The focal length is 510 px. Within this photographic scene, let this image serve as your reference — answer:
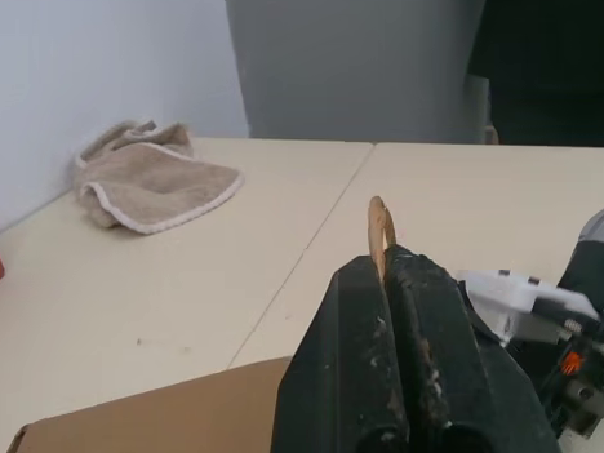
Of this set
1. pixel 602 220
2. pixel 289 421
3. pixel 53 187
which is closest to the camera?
pixel 289 421

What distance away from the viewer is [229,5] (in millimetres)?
968

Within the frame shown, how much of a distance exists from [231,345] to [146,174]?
398 mm

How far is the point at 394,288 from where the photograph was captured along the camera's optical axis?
7.7cm

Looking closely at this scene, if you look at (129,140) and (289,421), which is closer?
(289,421)

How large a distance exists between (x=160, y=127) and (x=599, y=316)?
77.0cm

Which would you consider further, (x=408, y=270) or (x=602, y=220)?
(x=602, y=220)

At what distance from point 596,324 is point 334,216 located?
0.37 m

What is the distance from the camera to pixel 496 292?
0.24 metres

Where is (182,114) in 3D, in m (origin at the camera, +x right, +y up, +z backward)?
(-0.207, 0.197, -0.913)

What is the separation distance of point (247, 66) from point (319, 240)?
599 millimetres

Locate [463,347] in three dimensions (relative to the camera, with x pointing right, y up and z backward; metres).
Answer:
(0.020, -0.015, -0.062)

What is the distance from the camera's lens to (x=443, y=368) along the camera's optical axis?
0.06 m

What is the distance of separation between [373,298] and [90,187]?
60.1 centimetres

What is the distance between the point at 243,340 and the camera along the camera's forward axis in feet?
1.39

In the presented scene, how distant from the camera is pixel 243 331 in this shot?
434mm

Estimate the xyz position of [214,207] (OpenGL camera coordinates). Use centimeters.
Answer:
(-10.5, 2.4, -63.3)

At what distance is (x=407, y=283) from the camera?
7.5 centimetres

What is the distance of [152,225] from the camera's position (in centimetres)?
59.5

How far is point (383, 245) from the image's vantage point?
10.0cm

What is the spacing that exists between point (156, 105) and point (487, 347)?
2.810ft

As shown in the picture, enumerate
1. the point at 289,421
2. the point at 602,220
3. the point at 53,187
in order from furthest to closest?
the point at 53,187, the point at 602,220, the point at 289,421
